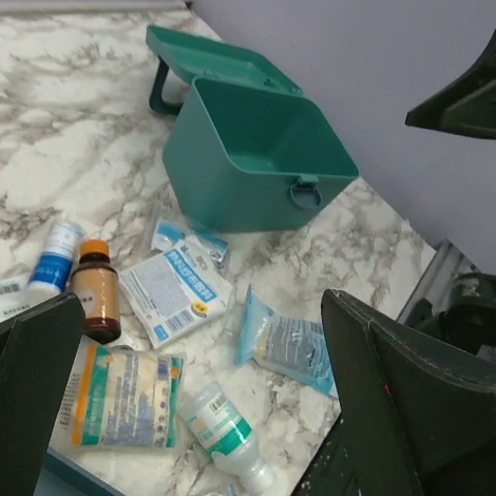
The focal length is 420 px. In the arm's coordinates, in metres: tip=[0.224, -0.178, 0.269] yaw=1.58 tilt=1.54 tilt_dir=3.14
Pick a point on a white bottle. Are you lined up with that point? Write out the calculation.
White bottle: at (211, 416)
Going straight down, the gripper lands at: (73, 446)
Error right in the picture ≈ 0.107 m
Error up in the picture ≈ 0.029 m
Picture right, in the arm's axes = (cos(yaw), sin(yaw)) = (cos(1.58), sin(1.58)) = (-0.009, 1.000)
Picture up, in the arm's axes = (-sin(yaw), cos(yaw)) = (-1.000, -0.009)
Move = error right * picture right + error up * picture up = 0.107 * (-0.009, 1.000) + 0.029 * (-1.000, -0.009) = (-0.030, 0.107) m
Target = tip + move = (0.224, -0.178) + (-0.030, 0.107) = (0.194, -0.071) m
Distance to move = sqrt((-0.030)^2 + 0.107^2) = 0.111 m
Lined up (within 0.02 m)? 0.111 >= 0.02, so no
